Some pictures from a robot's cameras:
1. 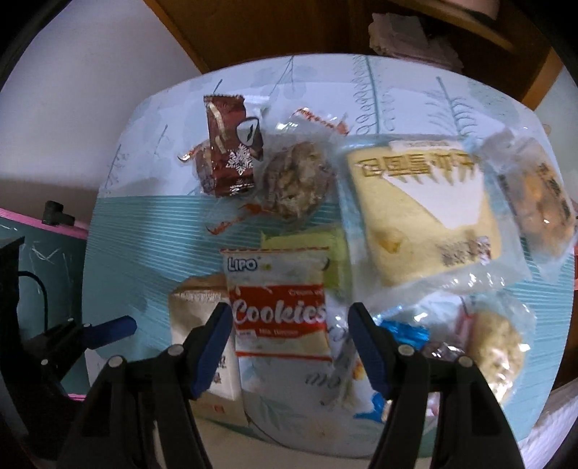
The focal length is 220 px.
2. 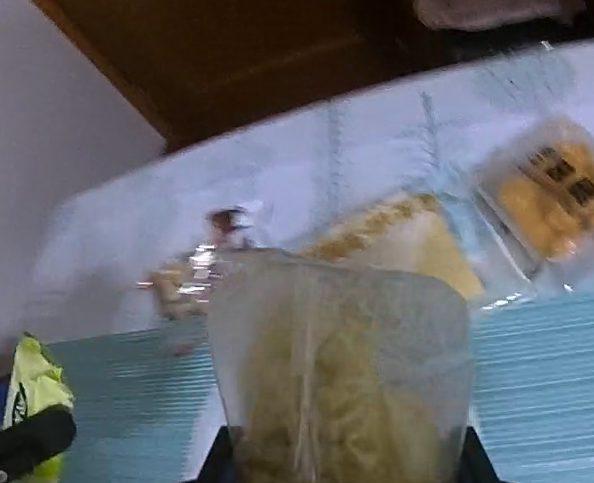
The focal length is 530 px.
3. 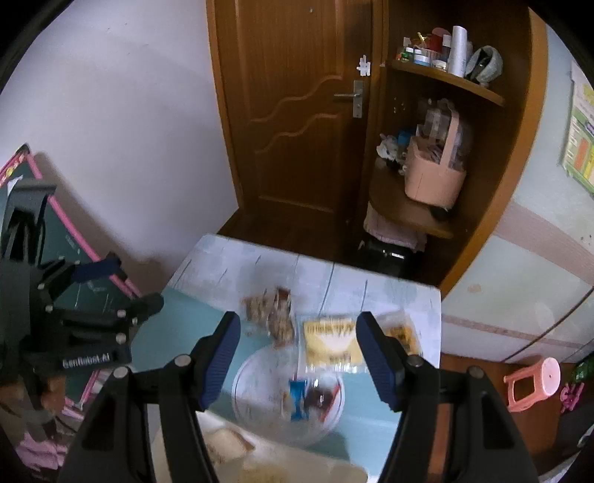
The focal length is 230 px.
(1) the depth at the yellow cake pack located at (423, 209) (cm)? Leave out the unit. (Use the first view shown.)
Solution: 11.2
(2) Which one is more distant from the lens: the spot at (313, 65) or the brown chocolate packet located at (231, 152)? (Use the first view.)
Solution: spot at (313, 65)
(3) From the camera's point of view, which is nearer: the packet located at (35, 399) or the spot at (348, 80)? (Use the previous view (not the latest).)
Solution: packet located at (35, 399)
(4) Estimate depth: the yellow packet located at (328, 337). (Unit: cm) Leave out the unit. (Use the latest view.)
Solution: 39.4
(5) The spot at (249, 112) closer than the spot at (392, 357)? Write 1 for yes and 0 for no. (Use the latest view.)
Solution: 0
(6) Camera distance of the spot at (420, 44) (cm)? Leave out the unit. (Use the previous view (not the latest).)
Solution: 128.0
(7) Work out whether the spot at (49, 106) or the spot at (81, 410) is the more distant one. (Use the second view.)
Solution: spot at (49, 106)
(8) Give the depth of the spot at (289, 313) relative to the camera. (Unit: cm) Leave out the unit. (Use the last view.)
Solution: 44.0
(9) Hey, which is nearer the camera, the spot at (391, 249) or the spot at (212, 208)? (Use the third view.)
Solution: spot at (391, 249)
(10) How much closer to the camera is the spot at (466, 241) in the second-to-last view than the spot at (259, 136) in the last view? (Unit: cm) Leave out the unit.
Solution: 85.6
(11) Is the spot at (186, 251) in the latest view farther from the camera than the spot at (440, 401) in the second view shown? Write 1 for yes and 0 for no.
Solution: 1
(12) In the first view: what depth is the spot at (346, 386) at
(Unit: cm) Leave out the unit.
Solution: 11.9
